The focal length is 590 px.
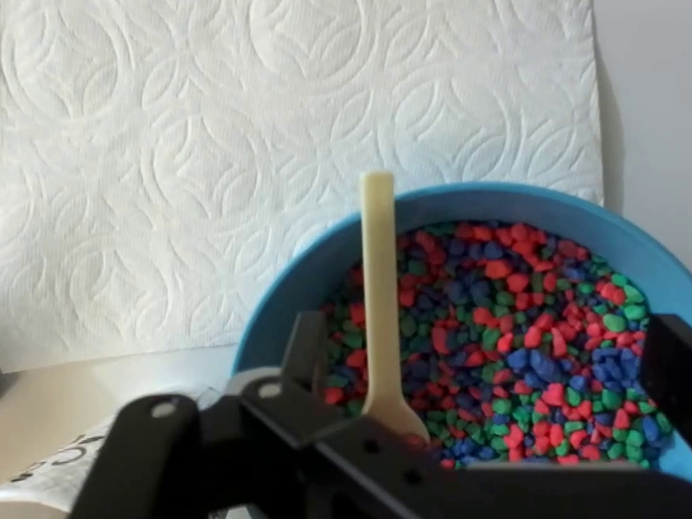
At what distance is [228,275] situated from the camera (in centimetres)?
26.4

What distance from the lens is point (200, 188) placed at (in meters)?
0.26

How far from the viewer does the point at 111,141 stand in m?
0.26

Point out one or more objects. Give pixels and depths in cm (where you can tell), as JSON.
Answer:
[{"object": "blue bowl", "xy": [624, 239], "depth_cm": 18.5}, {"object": "pale spoon", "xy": [380, 279]}, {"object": "paper towel", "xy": [215, 143], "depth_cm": 25.5}]

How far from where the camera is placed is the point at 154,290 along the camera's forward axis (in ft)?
0.88

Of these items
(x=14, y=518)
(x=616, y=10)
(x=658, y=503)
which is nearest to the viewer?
(x=658, y=503)

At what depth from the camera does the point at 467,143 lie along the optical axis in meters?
0.24

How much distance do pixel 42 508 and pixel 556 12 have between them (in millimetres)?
254

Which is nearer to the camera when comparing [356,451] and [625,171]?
[356,451]

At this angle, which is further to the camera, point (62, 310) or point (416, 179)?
point (62, 310)

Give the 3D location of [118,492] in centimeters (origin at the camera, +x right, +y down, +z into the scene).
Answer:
(-3.4, 3.5, 8.8)

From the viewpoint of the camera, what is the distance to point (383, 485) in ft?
0.27

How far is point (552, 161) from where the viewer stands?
238 mm

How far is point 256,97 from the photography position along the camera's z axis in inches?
9.86

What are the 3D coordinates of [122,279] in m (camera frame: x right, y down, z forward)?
(-0.100, 0.009, 0.270)

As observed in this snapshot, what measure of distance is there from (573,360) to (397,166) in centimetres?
10.5

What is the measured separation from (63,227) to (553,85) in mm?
219

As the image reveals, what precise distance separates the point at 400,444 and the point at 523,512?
2.2cm
